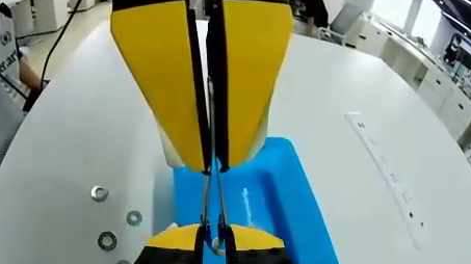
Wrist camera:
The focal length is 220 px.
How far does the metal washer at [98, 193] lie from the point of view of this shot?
It's about 200 mm away.

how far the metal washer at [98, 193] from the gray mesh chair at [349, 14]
Straight line: 2386 mm.

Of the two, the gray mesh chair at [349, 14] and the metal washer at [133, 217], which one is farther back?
The gray mesh chair, it's more distant.

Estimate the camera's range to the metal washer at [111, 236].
Roughly 172 mm from the viewpoint.

